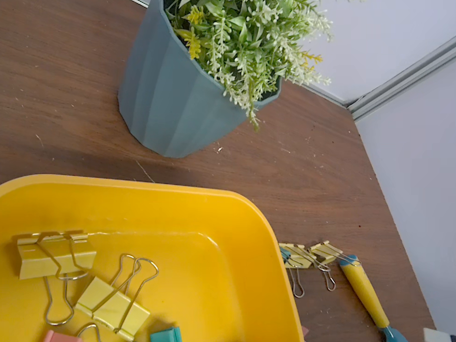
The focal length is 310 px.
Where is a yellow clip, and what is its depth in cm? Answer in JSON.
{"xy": [40, 263], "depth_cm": 21.7}
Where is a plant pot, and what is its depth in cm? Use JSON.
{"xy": [179, 112], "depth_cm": 27.1}
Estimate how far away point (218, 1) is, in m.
0.22
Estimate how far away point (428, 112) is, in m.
0.61
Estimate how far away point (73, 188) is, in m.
0.21
